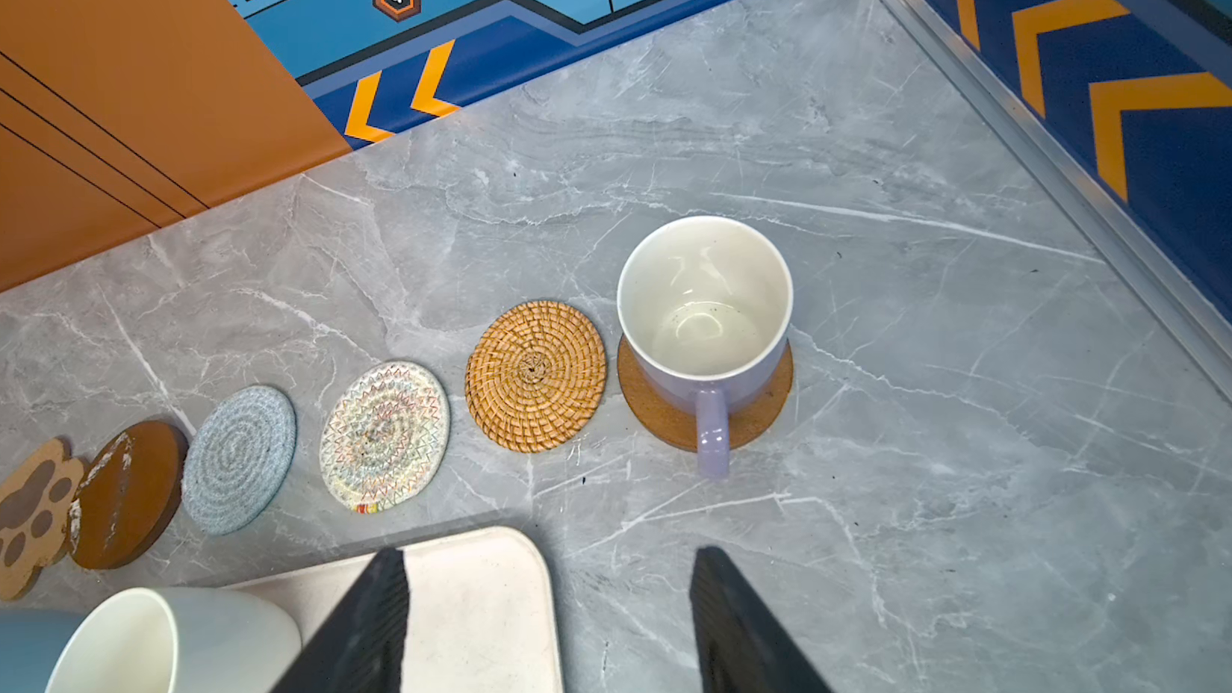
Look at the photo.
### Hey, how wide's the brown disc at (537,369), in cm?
10.6 cm

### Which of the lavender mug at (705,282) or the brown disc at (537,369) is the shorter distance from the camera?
The lavender mug

